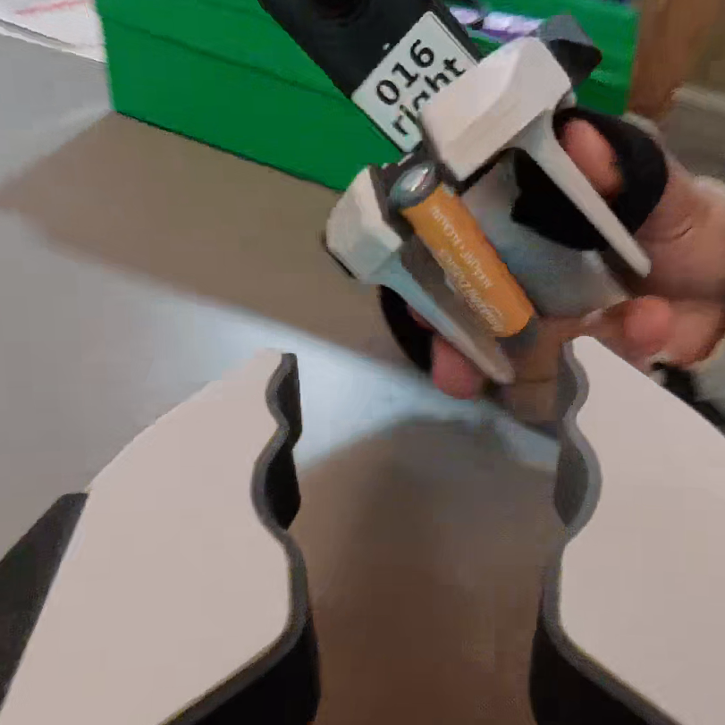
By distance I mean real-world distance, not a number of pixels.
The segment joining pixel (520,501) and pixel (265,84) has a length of 26.1 cm.
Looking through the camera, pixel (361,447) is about 25.7 cm away.
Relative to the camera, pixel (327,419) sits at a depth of 26.5 cm.
